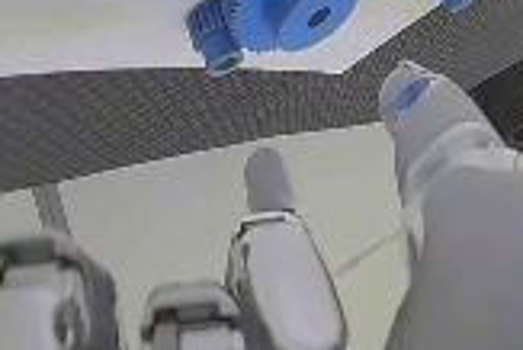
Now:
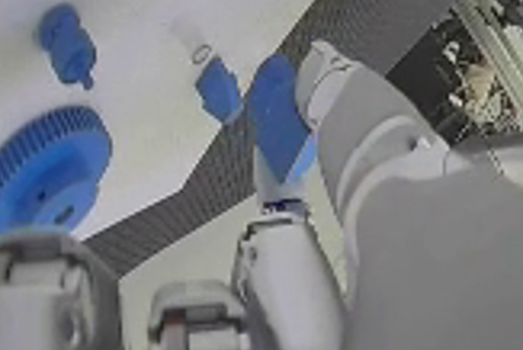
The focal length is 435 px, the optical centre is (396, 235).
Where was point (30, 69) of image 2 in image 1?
out of view
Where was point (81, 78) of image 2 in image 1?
out of view
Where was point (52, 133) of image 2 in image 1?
out of view
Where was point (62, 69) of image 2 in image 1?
out of view
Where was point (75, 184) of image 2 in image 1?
out of view
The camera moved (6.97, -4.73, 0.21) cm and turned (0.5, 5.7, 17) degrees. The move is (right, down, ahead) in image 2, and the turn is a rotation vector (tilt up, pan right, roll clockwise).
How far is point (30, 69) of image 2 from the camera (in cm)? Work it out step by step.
In image 1: out of view, so can't triangulate
Depth by eye ≈ 10.5 cm
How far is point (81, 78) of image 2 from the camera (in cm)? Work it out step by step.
In image 1: out of view, so can't triangulate
Depth by eye ≈ 10.9 cm
